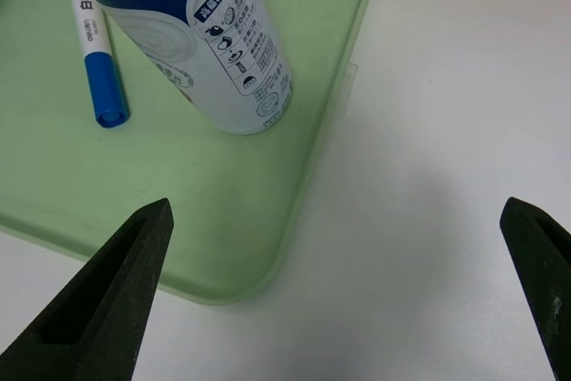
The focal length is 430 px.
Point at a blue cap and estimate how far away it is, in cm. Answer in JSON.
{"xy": [106, 92], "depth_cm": 23.0}
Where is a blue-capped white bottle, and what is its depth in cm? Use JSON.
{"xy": [201, 29], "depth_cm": 13.7}
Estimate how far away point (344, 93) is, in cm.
22.1
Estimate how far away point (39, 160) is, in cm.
24.7
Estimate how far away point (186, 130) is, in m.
0.232
